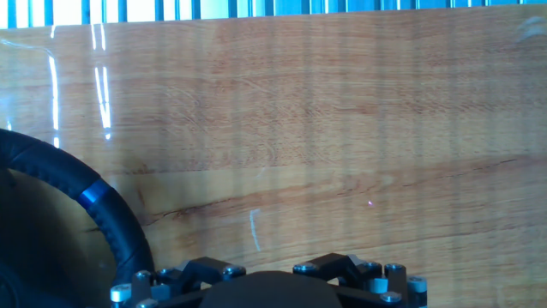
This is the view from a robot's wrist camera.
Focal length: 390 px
Pixel (267, 194) is at a depth of 422 mm.
Pixel (492, 248) appears at a camera distance of 423 mm.
Pixel (492, 248) and pixel (285, 195) are 232 mm apart.
Judging by eye, pixel (387, 33) is 423 mm from the camera.
From the viewpoint of this photo, pixel (442, 75) is 423 mm away.
The vector from pixel (442, 75) to pixel (267, 194) has a length of 232 mm.
In the real scene, pixel (270, 172) and pixel (182, 23) are separated by 188 mm, point to point.
